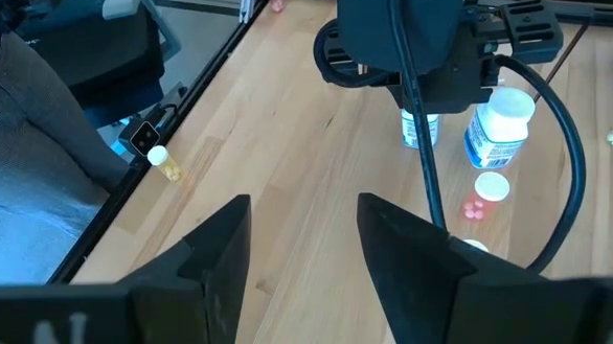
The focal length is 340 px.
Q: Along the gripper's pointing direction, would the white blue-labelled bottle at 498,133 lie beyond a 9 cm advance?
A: Yes.
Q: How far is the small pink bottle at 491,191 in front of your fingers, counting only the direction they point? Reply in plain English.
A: In the gripper's forward direction, the gap from the tips to the small pink bottle at 491,191 measures 17.4 cm.
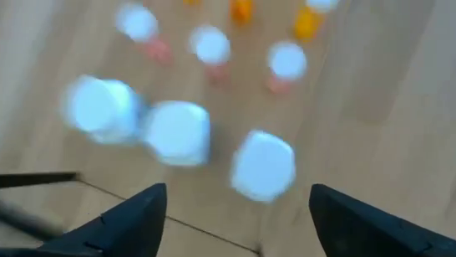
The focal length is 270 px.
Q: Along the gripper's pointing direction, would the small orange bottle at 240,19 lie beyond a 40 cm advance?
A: No.
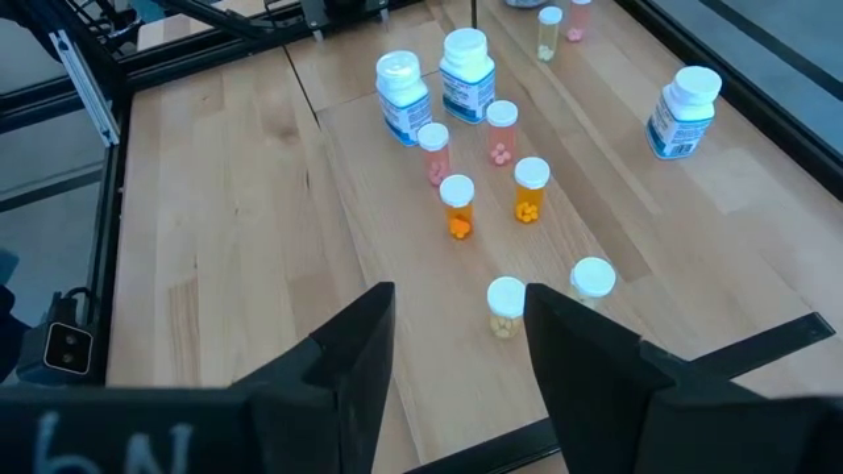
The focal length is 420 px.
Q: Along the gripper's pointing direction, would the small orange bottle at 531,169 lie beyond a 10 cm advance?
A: Yes.
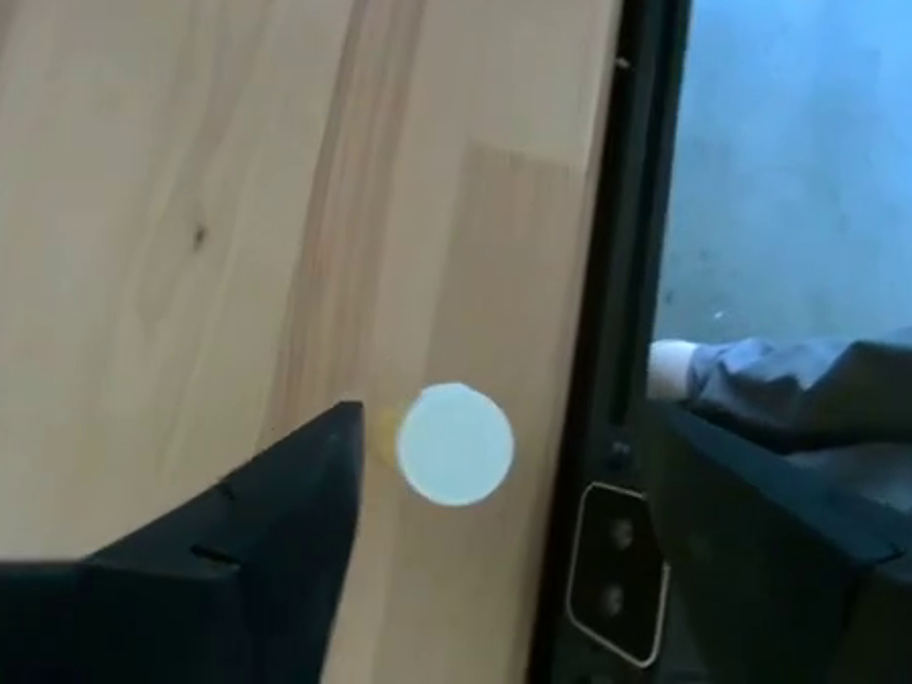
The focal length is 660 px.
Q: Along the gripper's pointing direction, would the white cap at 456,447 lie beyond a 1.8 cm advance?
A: Yes.
